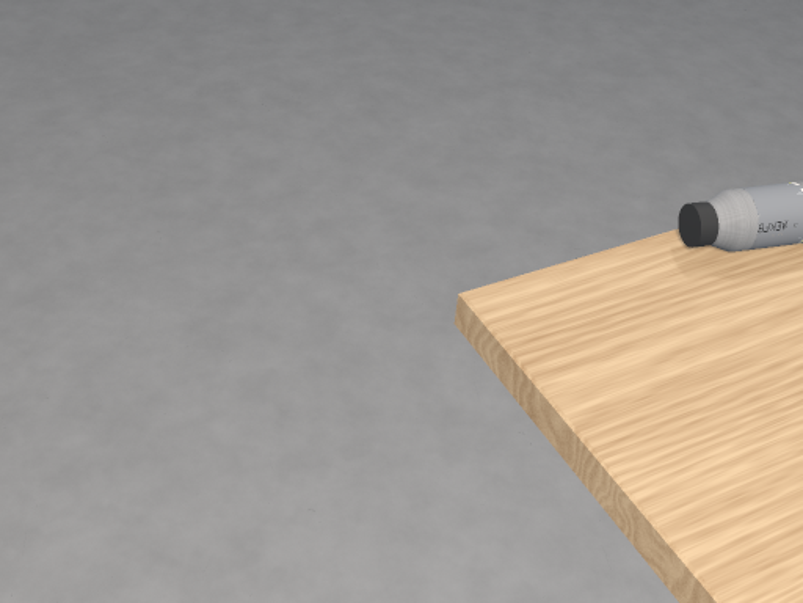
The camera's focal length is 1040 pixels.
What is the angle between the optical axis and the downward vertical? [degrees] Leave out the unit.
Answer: 49
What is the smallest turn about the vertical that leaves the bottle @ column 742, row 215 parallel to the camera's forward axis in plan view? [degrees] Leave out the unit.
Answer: 71
